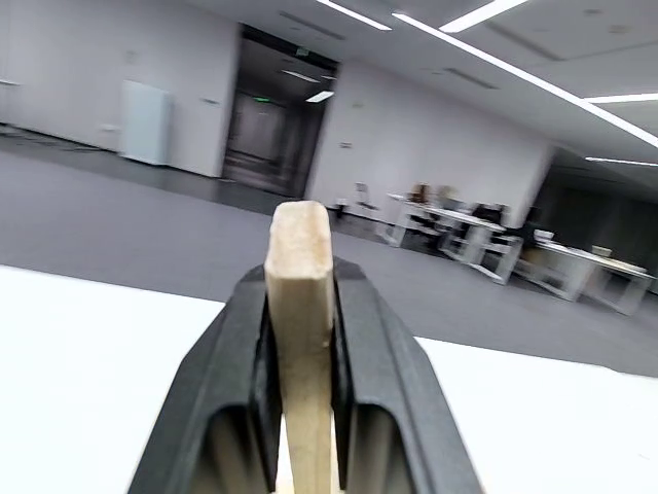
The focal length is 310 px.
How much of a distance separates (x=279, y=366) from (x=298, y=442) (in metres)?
0.027

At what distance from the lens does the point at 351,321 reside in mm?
67

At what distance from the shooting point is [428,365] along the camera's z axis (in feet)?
0.206

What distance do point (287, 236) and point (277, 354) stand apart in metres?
0.027

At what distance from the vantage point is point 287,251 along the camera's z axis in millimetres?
68

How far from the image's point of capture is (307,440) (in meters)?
0.083

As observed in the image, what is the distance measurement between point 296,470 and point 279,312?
5.7cm

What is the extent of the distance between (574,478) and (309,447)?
0.475m

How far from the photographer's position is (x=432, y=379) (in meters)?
0.060

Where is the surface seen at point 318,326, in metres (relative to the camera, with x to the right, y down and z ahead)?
(-0.001, 0.015, 0.067)

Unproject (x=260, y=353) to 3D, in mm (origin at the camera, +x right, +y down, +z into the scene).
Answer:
(-12, 20, 63)

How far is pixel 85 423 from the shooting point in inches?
10.15

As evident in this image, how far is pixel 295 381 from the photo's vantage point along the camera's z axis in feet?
0.242

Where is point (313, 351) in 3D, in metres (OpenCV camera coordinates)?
(-0.002, 0.021, 0.070)

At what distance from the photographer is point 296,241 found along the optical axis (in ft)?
0.234

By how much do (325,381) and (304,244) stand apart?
1.30 inches

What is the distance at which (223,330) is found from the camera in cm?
6.8

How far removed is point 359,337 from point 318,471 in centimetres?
5.3
